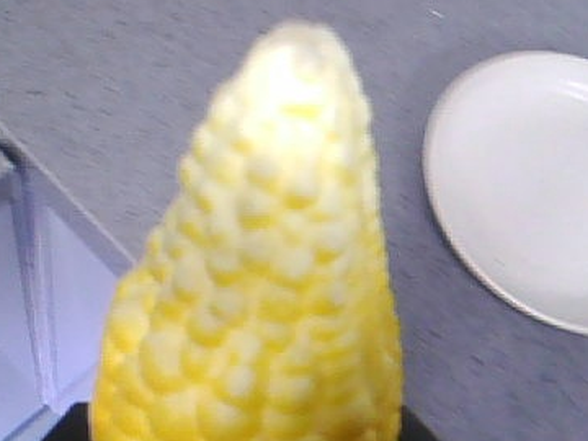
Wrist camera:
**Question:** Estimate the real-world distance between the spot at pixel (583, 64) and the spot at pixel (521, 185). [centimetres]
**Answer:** Just about 10.8 centimetres.

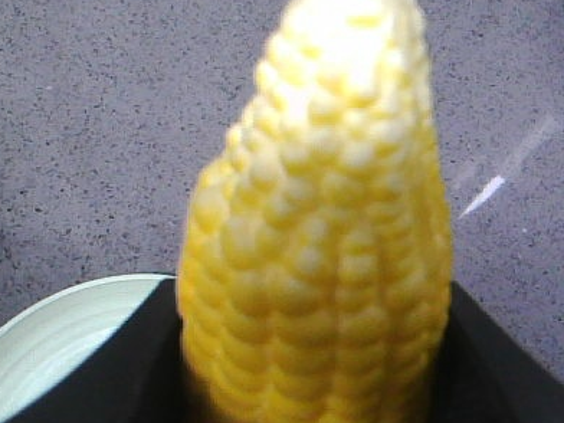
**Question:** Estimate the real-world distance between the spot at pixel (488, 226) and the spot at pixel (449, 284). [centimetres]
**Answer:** Just about 34.9 centimetres.

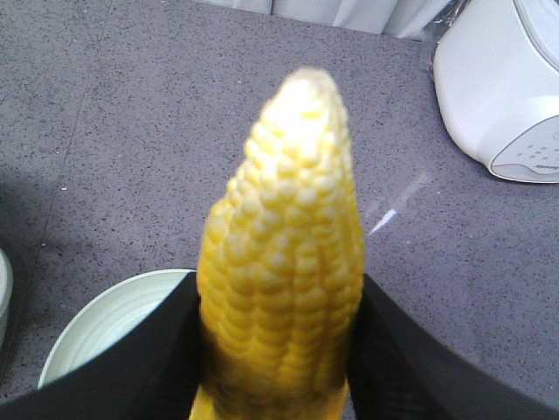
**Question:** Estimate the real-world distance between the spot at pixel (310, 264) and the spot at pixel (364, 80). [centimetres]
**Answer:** Just about 48.8 centimetres.

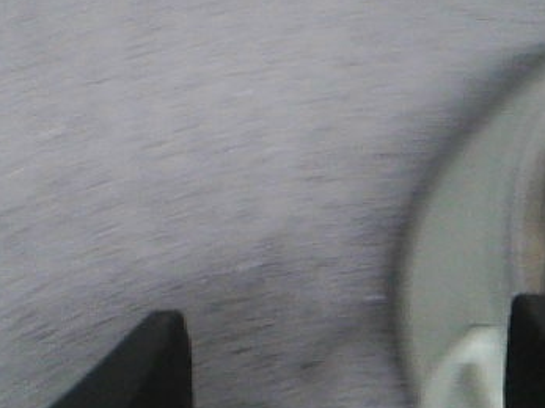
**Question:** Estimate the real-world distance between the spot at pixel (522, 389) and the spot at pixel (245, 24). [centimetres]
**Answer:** Just about 31.2 centimetres.

